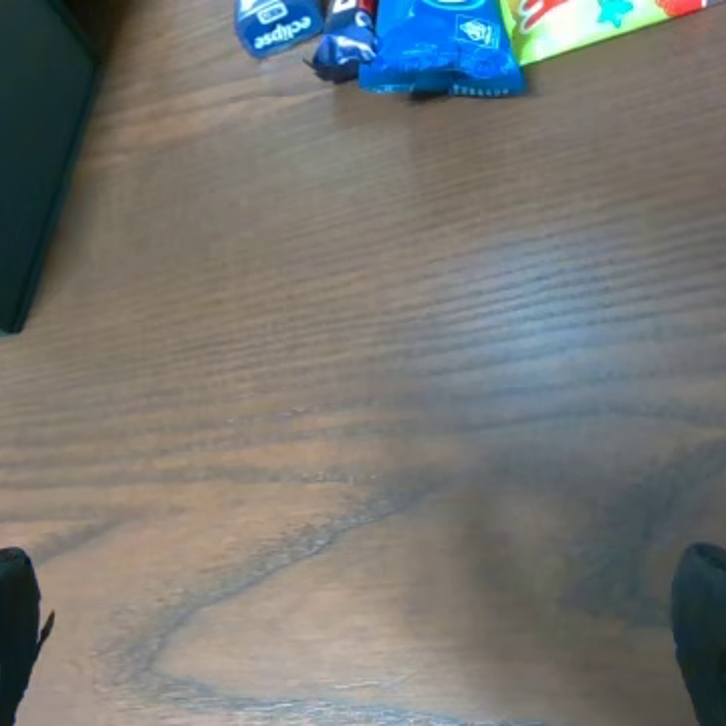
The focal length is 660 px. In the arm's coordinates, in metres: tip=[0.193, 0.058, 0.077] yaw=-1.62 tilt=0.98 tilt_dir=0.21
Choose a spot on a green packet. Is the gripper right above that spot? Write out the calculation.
Green packet: at (555, 37)
Where the gripper would land: (469, 654)
Offset right in the picture ≈ 0.053 m
Offset up in the picture ≈ 0.214 m
Picture right, in the arm's axes = (cos(yaw), sin(yaw)) = (cos(-1.62), sin(-1.62)) = (-0.049, -0.999)
Picture up, in the arm's axes = (-sin(yaw), cos(yaw)) = (0.999, -0.049)
Move = offset right * picture right + offset up * picture up = 0.053 * (-0.049, -0.999) + 0.214 * (0.999, -0.049) = (0.211, -0.063) m
Target = tip + move = (0.193, 0.058) + (0.211, -0.063) = (0.404, -0.005) m
Length of the move = sqrt(0.211^2 + (-0.063)^2) = 0.220 m
Lined up (within 0.02 m)? 0.220 >= 0.02, so no
